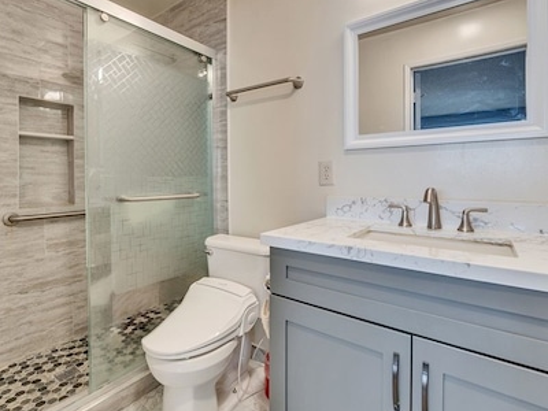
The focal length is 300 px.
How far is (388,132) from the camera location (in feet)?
4.20

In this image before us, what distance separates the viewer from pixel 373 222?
132cm

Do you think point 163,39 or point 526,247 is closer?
point 526,247

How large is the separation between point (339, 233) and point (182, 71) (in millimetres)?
1339

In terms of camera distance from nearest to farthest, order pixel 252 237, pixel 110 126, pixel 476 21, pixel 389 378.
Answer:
pixel 389 378 → pixel 476 21 → pixel 110 126 → pixel 252 237

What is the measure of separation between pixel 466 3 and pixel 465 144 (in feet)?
1.71

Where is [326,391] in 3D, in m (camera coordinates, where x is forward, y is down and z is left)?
(0.95, 0.54, -0.15)

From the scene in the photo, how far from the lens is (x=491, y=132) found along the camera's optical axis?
1.08 meters

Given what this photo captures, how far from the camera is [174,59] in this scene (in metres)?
1.66

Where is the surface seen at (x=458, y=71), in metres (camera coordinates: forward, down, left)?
(1.13, -0.51, -0.69)

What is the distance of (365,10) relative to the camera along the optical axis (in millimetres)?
1290

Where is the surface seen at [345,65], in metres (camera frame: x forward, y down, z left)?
(1.33, -0.64, -0.32)

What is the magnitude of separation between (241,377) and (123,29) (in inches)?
73.9

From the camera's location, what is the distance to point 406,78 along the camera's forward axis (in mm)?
1244

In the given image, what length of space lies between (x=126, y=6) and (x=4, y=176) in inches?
55.1

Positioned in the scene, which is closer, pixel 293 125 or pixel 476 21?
pixel 476 21

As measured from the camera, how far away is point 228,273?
162cm

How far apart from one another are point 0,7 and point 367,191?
212 centimetres

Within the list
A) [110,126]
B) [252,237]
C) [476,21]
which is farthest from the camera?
[252,237]

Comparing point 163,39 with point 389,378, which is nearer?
point 389,378

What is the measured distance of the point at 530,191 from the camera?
1062 millimetres

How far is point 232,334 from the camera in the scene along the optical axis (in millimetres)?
1321

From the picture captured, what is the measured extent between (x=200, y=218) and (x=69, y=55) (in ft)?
4.38
